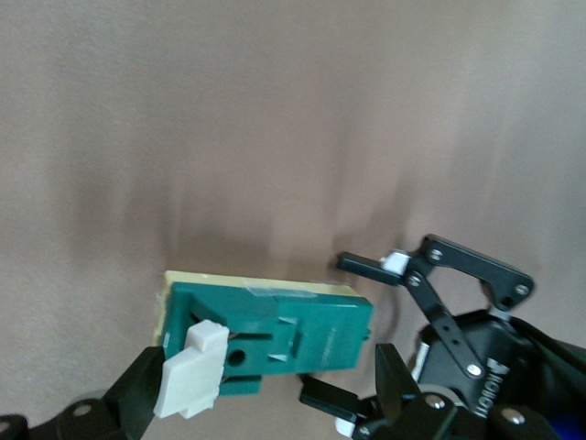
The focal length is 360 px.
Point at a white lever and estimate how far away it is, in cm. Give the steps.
Location: (194, 368)
Edge pixels: (183, 416), (202, 321)
Size in pixels = √((202 - 183)² + (416 - 321)²) = 97 px
Actual size ≈ 3.8 cm
Distance = focal length · actual size / size in pixels = 360 · 3.8 / 97 = 14.1 cm
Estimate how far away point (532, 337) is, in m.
0.179
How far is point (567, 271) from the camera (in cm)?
36.3
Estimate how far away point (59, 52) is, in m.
0.146
